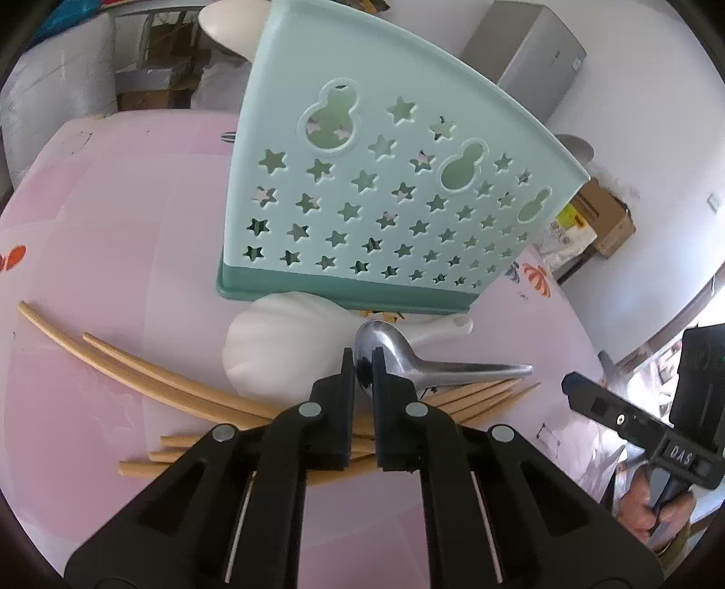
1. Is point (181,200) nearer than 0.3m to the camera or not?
yes
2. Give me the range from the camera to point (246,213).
around 0.105m
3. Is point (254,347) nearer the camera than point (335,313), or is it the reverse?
point (254,347)
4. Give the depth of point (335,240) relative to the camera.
around 0.128m
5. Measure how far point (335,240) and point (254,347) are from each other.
around 0.065m
